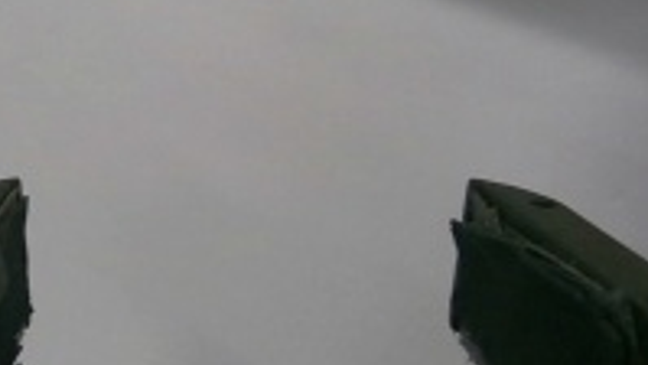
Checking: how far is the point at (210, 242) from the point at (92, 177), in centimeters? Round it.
4 centimeters

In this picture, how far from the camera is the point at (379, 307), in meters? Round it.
0.18 meters

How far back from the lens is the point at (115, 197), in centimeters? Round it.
20 centimeters

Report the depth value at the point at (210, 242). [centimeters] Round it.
20 centimeters

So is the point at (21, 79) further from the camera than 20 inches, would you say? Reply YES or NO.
NO

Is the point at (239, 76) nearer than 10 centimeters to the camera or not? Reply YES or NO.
NO

